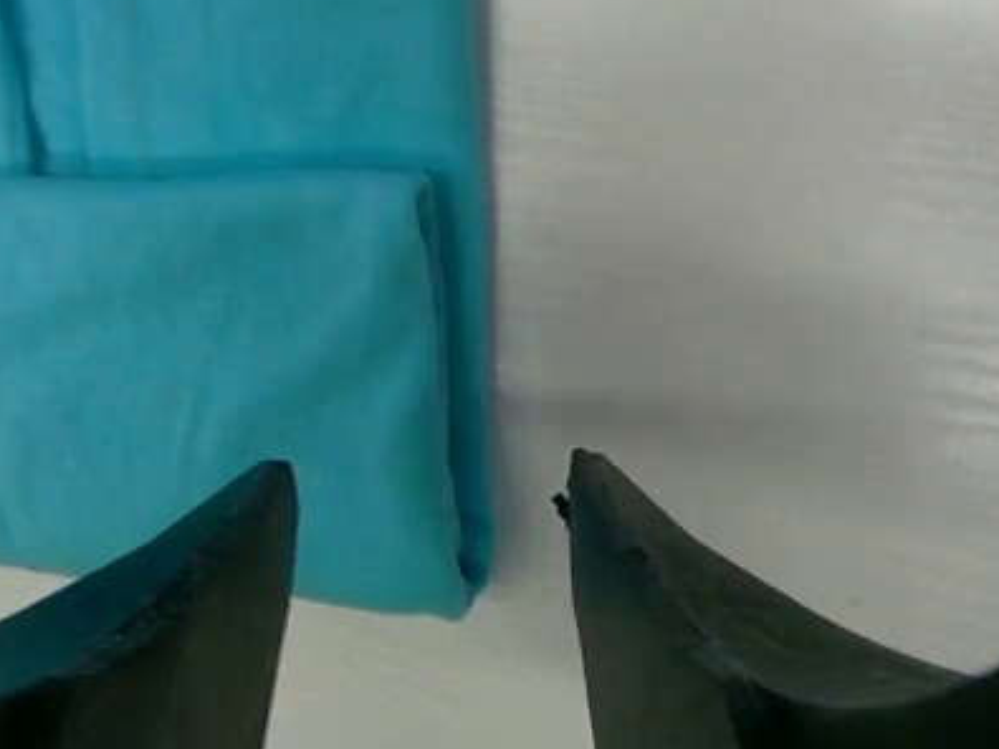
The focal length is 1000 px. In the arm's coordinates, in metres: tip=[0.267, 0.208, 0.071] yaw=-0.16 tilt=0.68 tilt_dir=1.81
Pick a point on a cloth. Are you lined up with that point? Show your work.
Cloth: pixel (69, 206)
Spot straight below the gripper: (508, 396)
Error right in the picture ≈ -0.081 m
Error up in the picture ≈ 0.037 m
Picture right, in the arm's axes = (cos(yaw), sin(yaw)) = (cos(-0.16), sin(-0.16)) = (0.987, -0.159)
Picture up, in the arm's axes = (-sin(yaw), cos(yaw)) = (0.159, 0.987)
Move = error right × picture right + error up × picture up = -0.081 × (0.987, -0.159) + 0.037 × (0.159, 0.987) = (-0.074, 0.049) m
Goal = tip + move = (0.267, 0.208) + (-0.074, 0.049) = (0.193, 0.257) m
Length of the move = √((-0.074)² + 0.049²) = 0.089 m
Lined up (within 0.02 m)? 0.089 ≥ 0.02, so no
